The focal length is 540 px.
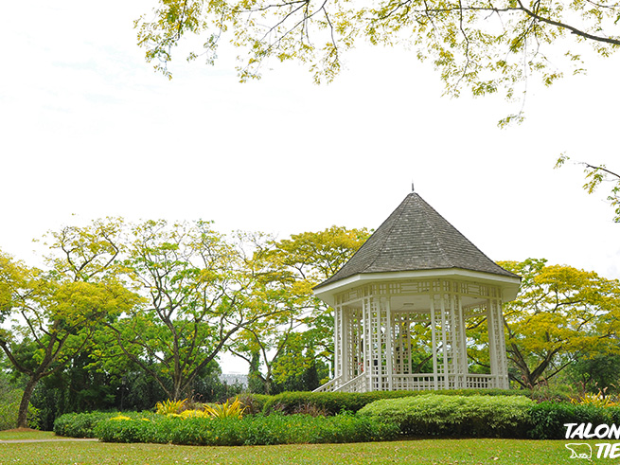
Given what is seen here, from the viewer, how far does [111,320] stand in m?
29.2

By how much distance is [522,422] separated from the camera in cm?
1010

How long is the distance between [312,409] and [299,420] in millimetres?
1957

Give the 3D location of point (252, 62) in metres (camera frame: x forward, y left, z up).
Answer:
(8.87, 0.95, 2.81)

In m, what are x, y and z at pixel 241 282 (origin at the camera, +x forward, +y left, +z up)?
(24.15, 3.06, -2.26)

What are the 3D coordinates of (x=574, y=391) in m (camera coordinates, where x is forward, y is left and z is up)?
(12.68, -6.13, -3.70)

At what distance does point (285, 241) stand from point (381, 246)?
946 centimetres

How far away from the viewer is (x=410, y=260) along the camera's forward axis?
14835mm

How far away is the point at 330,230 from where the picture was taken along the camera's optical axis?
24.4m

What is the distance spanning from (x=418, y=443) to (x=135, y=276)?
1750 cm

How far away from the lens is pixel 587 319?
76.8 ft

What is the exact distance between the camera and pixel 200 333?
24.8 meters

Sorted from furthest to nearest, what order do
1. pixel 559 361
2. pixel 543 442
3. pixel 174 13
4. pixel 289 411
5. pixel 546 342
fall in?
pixel 559 361, pixel 546 342, pixel 289 411, pixel 543 442, pixel 174 13

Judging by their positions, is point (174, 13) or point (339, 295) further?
point (339, 295)

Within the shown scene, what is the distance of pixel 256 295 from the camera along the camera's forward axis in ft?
75.9

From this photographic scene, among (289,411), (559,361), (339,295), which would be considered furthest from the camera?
(559,361)

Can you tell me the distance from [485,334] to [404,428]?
542 inches

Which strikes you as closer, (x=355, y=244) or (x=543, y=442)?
(x=543, y=442)

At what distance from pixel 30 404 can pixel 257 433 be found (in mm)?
25264

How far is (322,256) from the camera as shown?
80.0ft

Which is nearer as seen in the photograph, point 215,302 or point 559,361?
point 215,302

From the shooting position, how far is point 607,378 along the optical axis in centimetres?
2860

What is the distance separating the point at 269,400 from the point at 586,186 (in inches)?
355
